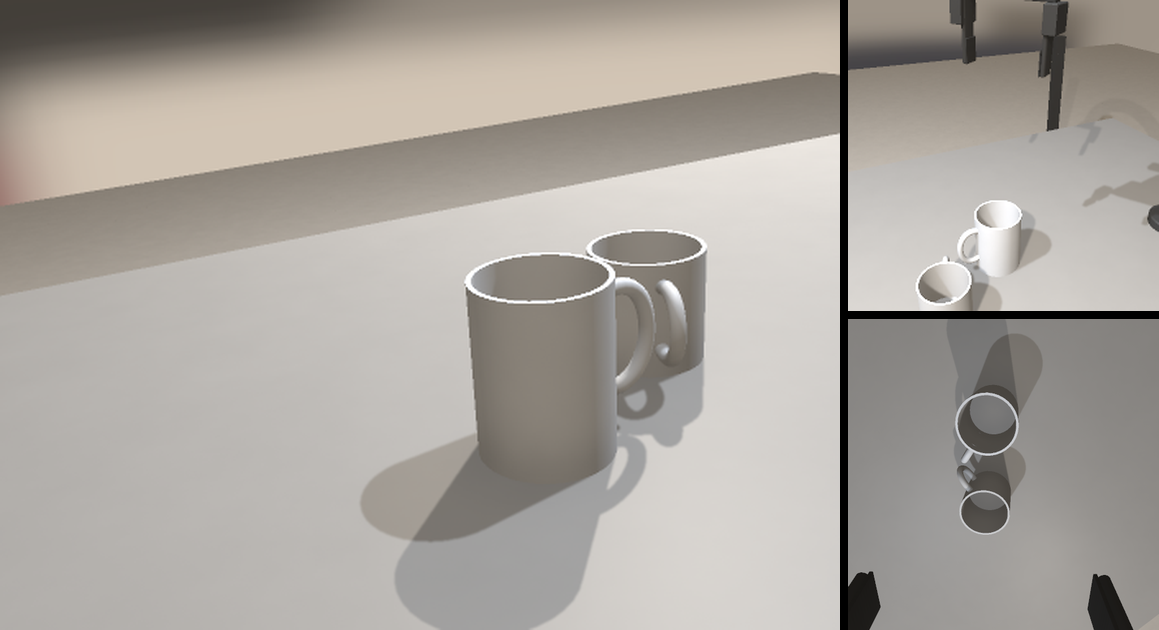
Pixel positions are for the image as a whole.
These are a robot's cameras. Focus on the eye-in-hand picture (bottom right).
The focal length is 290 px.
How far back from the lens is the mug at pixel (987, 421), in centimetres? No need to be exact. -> Maybe 47 cm.
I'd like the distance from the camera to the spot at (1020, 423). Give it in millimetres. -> The spot at (1020, 423) sits about 470 mm away.
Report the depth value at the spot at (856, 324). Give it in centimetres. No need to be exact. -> Approximately 43 cm.
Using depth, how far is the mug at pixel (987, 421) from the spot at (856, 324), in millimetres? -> Estimated: 237 mm.
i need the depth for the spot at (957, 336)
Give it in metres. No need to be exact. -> It's roughly 0.43 m from the lens.
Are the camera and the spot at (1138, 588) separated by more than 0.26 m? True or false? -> true
